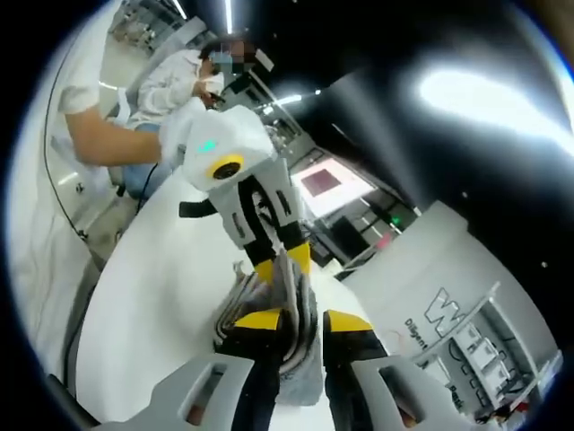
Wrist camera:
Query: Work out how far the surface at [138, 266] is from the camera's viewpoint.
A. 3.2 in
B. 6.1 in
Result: B
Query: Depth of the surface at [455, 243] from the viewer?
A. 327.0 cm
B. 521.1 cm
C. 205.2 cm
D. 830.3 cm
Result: C
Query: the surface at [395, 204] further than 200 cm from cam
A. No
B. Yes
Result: B
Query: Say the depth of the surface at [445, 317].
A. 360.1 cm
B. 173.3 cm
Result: B
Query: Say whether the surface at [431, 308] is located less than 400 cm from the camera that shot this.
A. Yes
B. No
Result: A
